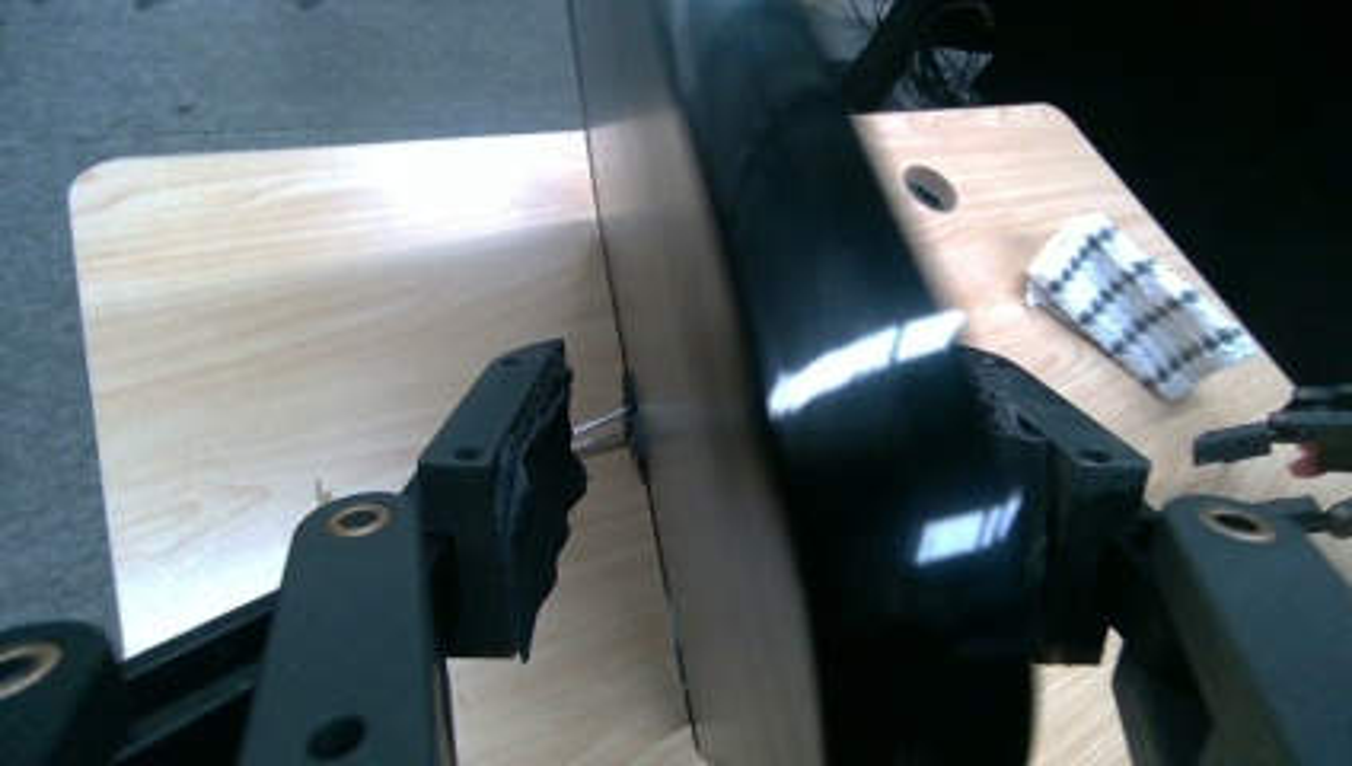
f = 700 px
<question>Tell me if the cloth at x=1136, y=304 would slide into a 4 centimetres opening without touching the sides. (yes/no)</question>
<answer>No</answer>
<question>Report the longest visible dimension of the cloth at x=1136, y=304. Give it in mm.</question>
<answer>142 millimetres, roughly.</answer>
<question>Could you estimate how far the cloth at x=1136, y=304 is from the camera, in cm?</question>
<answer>It's 49.9 centimetres away.</answer>
